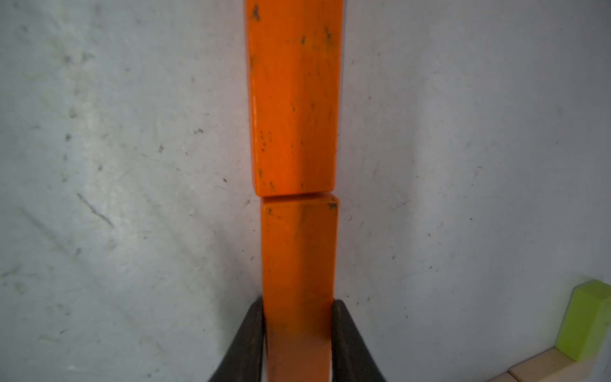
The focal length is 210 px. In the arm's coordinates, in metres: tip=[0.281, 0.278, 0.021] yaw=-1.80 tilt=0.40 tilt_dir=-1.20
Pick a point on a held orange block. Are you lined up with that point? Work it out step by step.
Held orange block: pixel (299, 257)
Going straight down, the gripper lands at: (298, 312)
Error right in the image: about -0.003 m
Error up in the image: about 0.030 m
Image right, in the arm's axes = (cos(yaw), sin(yaw)) = (cos(-1.80), sin(-1.80)) = (-0.227, -0.974)
Image up, in the arm's axes = (-sin(yaw), cos(yaw)) = (0.974, -0.227)
Move = error right * image right + error up * image up = -0.003 * (-0.227, -0.974) + 0.030 * (0.974, -0.227) = (0.030, -0.004) m
New position = tip + move = (0.281, 0.278) + (0.030, -0.004) = (0.311, 0.274) m
Length of the move = sqrt(0.030^2 + (-0.004)^2) = 0.030 m
Lined up (within 0.02 m)? 0.030 >= 0.02, so no
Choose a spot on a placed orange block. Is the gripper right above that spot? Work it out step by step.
Placed orange block: pixel (294, 98)
Going straight down, the gripper lands at: (298, 312)
Error right in the image: about -0.005 m
Error up in the image: about 0.082 m
Image right, in the arm's axes = (cos(yaw), sin(yaw)) = (cos(-1.80), sin(-1.80)) = (-0.227, -0.974)
Image up, in the arm's axes = (-sin(yaw), cos(yaw)) = (0.974, -0.227)
Move = error right * image right + error up * image up = -0.005 * (-0.227, -0.974) + 0.082 * (0.974, -0.227) = (0.081, -0.014) m
New position = tip + move = (0.281, 0.278) + (0.081, -0.014) = (0.362, 0.264) m
Length of the move = sqrt(0.081^2 + (-0.014)^2) = 0.082 m
Lined up (within 0.02 m)? 0.082 >= 0.02, so no
